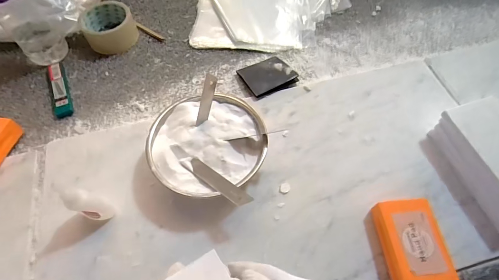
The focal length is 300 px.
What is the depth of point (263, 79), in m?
0.478
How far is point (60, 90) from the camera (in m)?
0.478
